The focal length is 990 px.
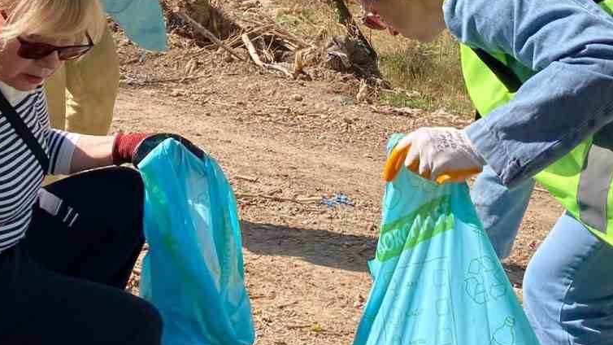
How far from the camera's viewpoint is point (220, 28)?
9.21 meters

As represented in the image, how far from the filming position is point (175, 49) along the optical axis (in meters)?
8.79

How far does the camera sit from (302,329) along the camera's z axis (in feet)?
10.8

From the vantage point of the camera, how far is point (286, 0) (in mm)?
12582

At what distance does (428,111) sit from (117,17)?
13.7ft

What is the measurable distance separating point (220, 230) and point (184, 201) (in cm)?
12

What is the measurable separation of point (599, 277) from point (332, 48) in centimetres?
674

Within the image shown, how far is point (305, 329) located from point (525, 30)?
1812 mm

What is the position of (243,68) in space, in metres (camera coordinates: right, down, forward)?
(-0.53, -0.88, 8.40)

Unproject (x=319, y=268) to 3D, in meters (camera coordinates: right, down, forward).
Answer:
(0.05, 0.38, 3.95)

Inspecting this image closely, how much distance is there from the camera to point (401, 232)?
1.95 m

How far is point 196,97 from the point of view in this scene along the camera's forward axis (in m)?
7.58

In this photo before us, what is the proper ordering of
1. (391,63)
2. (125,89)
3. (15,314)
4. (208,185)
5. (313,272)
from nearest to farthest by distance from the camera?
(15,314) < (208,185) < (313,272) < (125,89) < (391,63)

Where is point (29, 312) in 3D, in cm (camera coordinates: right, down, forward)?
(-58, 29, 209)

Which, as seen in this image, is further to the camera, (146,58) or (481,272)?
(146,58)

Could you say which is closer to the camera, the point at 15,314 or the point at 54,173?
the point at 15,314

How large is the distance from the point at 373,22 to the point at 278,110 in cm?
512

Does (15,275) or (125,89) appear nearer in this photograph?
(15,275)

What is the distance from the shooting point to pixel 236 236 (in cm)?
249

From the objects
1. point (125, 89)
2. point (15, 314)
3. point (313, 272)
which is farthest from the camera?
point (125, 89)

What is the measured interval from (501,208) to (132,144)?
0.92 m

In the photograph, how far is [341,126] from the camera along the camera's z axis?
7046mm

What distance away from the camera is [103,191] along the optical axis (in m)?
2.48
